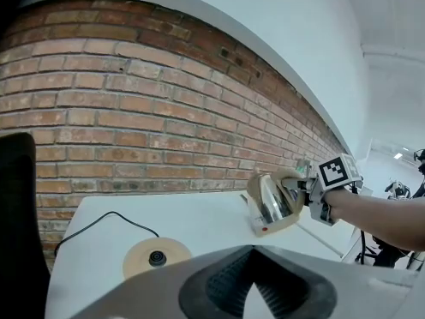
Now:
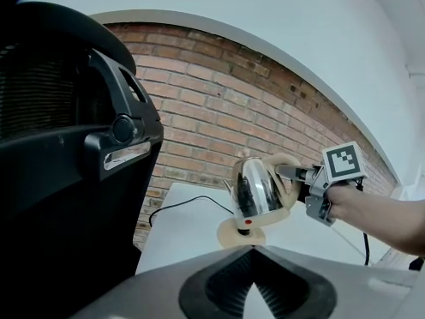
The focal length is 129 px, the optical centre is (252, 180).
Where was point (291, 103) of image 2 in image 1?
[223, 71]
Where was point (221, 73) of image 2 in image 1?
[125, 42]
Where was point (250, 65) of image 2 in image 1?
[165, 27]
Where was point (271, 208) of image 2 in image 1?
moved
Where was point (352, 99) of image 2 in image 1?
[301, 66]
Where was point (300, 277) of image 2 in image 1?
on the gripper
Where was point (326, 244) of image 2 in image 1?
[283, 244]
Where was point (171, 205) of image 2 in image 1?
[74, 232]
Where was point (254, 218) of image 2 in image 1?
moved
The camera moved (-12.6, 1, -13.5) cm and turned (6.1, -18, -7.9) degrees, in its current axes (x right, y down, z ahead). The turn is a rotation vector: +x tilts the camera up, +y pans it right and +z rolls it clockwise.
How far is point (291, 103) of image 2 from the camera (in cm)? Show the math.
Match in image 1: (223, 71)
Lens distortion: too large to triangulate
Estimated depth ≈ 63.0 cm
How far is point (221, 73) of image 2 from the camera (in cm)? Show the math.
Match in image 1: (125, 42)
Lens distortion: too large to triangulate
Estimated depth ≈ 47.1 cm
